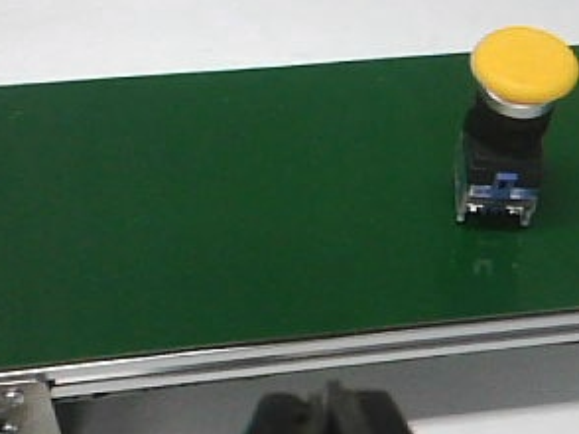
Input: If this photo were cropped to just its left half, would most of the yellow button @ (526, 66) survive the crop?
Output: No.
Input: Left or right: which direction should I push the yellow button @ (526, 66) to widen its gap from the photo's centre line?
Output: Right.
